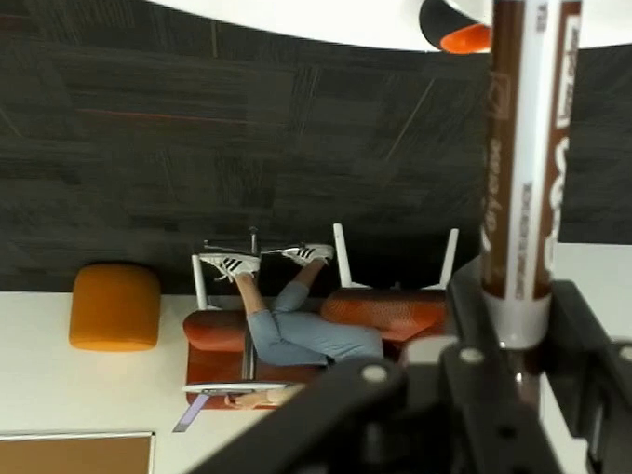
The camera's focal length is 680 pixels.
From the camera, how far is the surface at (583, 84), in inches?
The surface at (583, 84) sits about 76.7 in away.
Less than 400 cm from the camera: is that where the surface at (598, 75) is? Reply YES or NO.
YES
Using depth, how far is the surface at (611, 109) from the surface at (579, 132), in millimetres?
About 178 mm, straight-line.
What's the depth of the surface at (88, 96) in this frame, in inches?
Somewhere near 77.5 in.
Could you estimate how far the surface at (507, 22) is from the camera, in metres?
0.121 m or so.
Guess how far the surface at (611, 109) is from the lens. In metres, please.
Roughly 2.085 m.
